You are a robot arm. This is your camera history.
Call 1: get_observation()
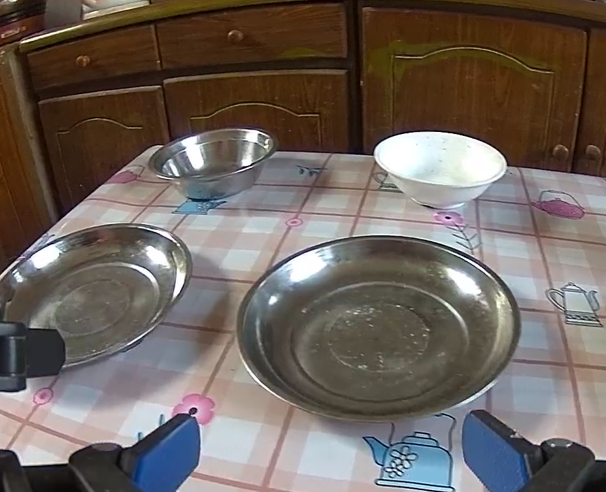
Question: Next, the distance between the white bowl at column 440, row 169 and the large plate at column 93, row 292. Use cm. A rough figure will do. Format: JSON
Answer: {"answer_cm": 43}

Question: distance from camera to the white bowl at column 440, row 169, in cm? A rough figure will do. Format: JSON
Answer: {"answer_cm": 60}

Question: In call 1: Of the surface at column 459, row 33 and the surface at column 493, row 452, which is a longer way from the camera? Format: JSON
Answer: {"answer": "surface at column 459, row 33"}

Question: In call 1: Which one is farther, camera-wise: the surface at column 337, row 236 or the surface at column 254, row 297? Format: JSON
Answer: {"answer": "surface at column 337, row 236"}

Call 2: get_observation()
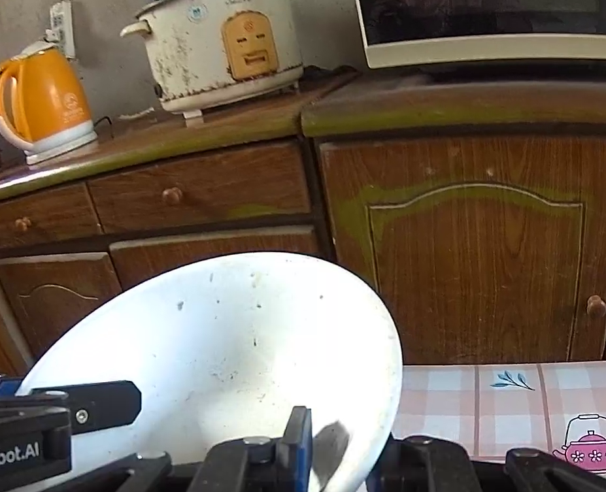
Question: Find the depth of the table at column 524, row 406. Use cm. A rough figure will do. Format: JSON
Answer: {"answer_cm": 41}

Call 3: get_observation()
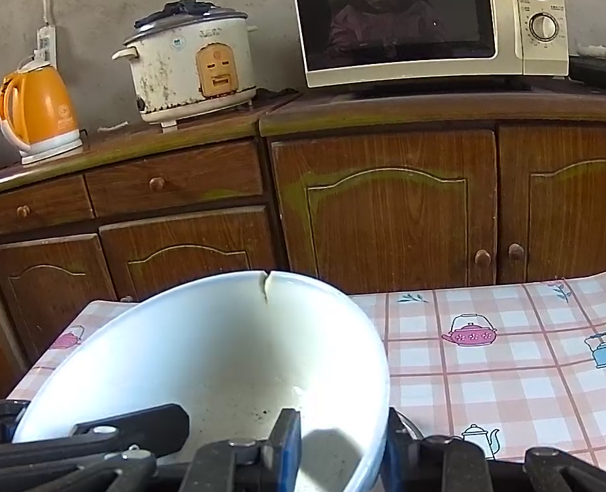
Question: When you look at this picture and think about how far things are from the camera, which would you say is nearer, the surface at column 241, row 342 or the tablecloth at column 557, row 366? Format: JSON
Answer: {"answer": "surface at column 241, row 342"}

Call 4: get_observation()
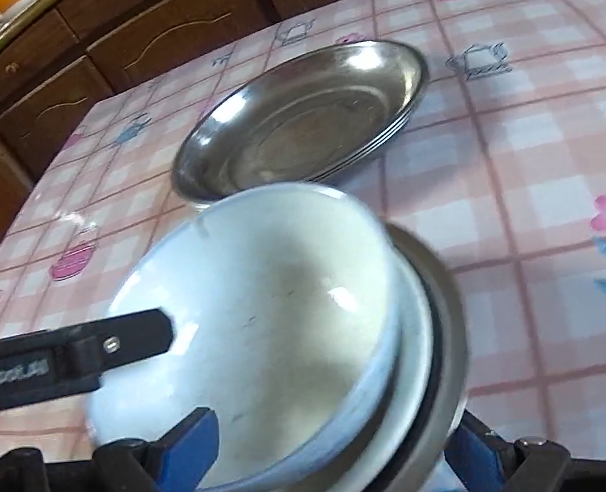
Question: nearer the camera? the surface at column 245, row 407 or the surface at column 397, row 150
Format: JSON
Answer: {"answer": "surface at column 245, row 407"}

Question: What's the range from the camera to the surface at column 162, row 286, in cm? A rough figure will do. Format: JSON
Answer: {"answer_cm": 17}

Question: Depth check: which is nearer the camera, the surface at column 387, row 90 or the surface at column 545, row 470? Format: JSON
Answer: {"answer": "surface at column 545, row 470"}

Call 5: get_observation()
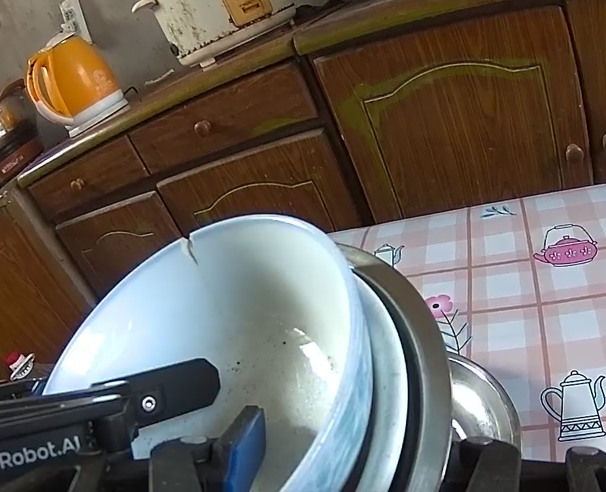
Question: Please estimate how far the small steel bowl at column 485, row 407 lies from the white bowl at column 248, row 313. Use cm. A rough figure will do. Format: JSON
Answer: {"answer_cm": 21}

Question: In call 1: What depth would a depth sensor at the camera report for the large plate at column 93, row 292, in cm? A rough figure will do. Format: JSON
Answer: {"answer_cm": 45}

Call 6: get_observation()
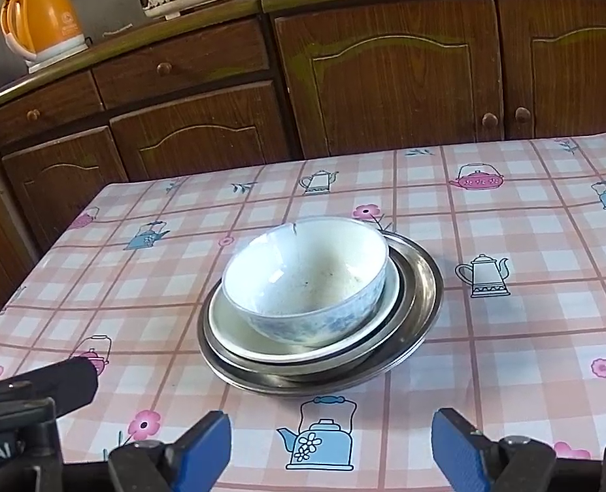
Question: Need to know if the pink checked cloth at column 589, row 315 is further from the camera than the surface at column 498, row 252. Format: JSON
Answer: {"answer": false}

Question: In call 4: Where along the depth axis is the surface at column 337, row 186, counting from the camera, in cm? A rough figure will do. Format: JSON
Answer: {"answer_cm": 30}

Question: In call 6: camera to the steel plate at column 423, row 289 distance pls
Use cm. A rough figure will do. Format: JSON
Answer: {"answer_cm": 37}

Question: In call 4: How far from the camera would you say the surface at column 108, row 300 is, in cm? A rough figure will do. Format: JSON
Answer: {"answer_cm": 34}

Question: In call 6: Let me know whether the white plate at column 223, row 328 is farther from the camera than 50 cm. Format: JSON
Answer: {"answer": false}

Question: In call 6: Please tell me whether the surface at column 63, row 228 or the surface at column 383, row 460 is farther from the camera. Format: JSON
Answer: {"answer": "surface at column 63, row 228"}

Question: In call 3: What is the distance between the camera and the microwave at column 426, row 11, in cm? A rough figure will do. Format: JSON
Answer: {"answer_cm": 68}

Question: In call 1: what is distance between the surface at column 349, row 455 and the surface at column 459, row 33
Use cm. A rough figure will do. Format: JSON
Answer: {"answer_cm": 67}

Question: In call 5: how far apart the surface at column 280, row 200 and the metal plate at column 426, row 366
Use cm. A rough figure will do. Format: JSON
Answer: {"answer_cm": 70}

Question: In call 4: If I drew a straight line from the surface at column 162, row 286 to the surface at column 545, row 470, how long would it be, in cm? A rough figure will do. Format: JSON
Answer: {"answer_cm": 14}

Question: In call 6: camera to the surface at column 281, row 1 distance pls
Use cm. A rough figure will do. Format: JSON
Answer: {"answer_cm": 74}

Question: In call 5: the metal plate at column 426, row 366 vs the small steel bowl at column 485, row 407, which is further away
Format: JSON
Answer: {"answer": "small steel bowl"}

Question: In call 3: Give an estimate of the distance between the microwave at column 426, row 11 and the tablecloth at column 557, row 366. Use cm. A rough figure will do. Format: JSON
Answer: {"answer_cm": 55}

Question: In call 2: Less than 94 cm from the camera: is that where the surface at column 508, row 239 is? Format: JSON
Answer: {"answer": true}

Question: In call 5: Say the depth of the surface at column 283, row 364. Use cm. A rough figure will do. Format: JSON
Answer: {"answer_cm": 15}

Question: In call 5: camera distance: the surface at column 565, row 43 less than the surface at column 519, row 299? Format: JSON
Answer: {"answer": false}

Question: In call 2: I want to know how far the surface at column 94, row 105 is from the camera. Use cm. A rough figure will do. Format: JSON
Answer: {"answer_cm": 123}

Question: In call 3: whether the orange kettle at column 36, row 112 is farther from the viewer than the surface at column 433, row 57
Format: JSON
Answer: {"answer": true}

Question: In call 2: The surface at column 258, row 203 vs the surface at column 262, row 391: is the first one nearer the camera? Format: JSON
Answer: {"answer": false}

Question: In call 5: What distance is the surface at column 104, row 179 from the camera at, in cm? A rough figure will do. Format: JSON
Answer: {"answer_cm": 88}

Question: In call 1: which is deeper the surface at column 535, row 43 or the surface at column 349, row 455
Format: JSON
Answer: {"answer": "surface at column 535, row 43"}

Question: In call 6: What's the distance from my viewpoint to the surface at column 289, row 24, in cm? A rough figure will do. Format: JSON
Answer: {"answer_cm": 76}

